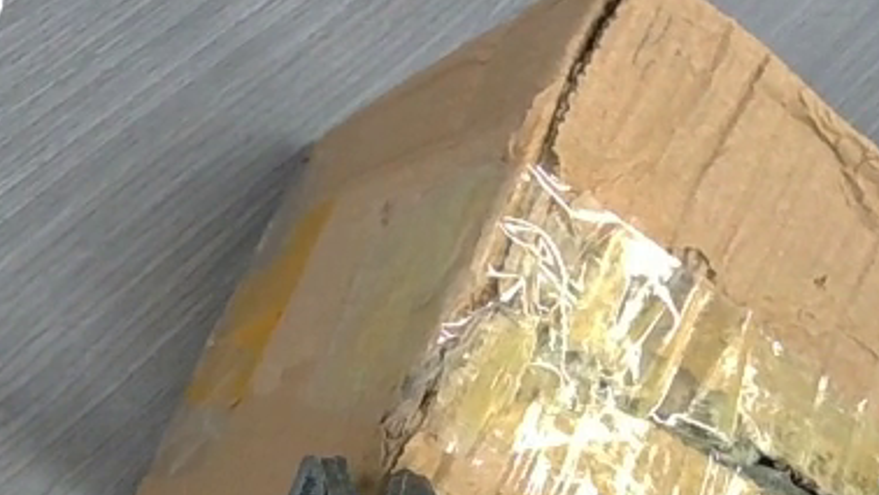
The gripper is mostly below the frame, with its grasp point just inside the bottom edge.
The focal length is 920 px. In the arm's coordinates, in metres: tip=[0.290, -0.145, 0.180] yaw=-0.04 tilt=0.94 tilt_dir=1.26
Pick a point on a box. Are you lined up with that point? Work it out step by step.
Box: at (705, 372)
Going straight down, the gripper lands at: (289, 461)
Offset right in the picture ≈ 0.065 m
Offset up in the picture ≈ 0.019 m
Picture right, in the arm's axes = (cos(yaw), sin(yaw)) = (cos(-0.04), sin(-0.04)) = (0.999, -0.040)
Picture up, in the arm's axes = (-sin(yaw), cos(yaw)) = (0.040, 0.999)
Move = offset right · picture right + offset up · picture up = 0.065 · (0.999, -0.040) + 0.019 · (0.040, 0.999) = (0.066, 0.016) m
New position = tip + move = (0.290, -0.145) + (0.066, 0.016) = (0.356, -0.129) m
Length of the move = √(0.066² + 0.016²) = 0.068 m
Lined up (within 0.02 m)? 0.068 ≥ 0.02, so no
